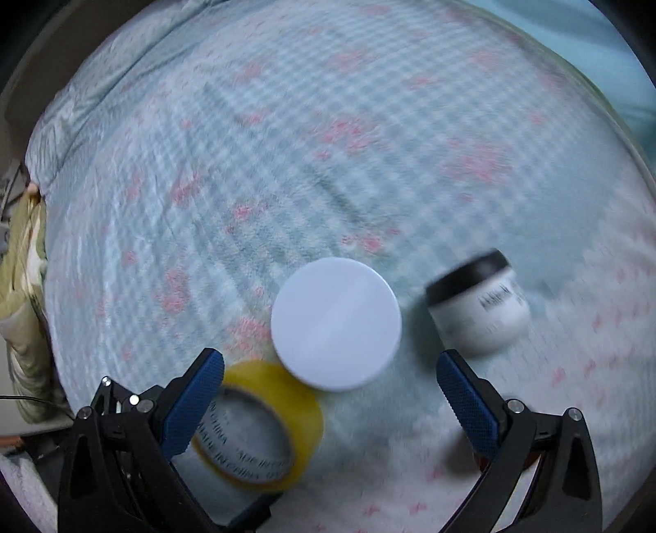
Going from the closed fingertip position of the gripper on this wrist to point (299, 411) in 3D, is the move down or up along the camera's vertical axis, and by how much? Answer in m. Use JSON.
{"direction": "down", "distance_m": 0.043}

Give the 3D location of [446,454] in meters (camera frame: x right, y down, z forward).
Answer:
(0.085, 0.124, 0.133)

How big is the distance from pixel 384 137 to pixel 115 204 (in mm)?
331

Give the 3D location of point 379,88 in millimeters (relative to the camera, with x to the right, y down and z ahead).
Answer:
(45, -167, 169)

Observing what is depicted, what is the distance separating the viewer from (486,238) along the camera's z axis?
0.143m

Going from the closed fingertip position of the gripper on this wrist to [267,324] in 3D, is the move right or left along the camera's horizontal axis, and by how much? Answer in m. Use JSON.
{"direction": "left", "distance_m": 0.043}

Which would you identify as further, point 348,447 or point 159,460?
point 348,447

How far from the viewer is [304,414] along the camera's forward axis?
5.51 inches

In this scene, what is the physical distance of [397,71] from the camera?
6.56 inches

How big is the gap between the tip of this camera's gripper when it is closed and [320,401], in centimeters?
5.5

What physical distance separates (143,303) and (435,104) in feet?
1.062

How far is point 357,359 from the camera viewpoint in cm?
12.0

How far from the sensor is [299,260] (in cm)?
17.0

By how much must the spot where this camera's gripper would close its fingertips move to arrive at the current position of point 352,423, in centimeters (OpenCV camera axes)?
(1.6, 6.1, 2.3)

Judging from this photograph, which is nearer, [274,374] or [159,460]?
[159,460]

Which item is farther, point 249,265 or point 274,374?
point 249,265

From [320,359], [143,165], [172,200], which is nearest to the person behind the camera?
[320,359]

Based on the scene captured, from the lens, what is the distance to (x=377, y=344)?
0.389ft

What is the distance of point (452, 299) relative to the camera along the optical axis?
0.111 m

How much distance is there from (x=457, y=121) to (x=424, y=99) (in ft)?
0.112

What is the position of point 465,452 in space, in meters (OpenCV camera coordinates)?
(0.100, 0.123, 0.129)

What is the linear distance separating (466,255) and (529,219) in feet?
0.208

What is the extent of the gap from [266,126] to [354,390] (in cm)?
22.3

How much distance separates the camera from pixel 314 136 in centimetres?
17.7

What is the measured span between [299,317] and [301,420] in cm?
6.5

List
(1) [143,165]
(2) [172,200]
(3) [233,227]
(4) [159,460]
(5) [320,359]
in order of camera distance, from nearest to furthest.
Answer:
(4) [159,460] < (5) [320,359] < (3) [233,227] < (2) [172,200] < (1) [143,165]

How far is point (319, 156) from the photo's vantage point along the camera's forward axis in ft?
0.572
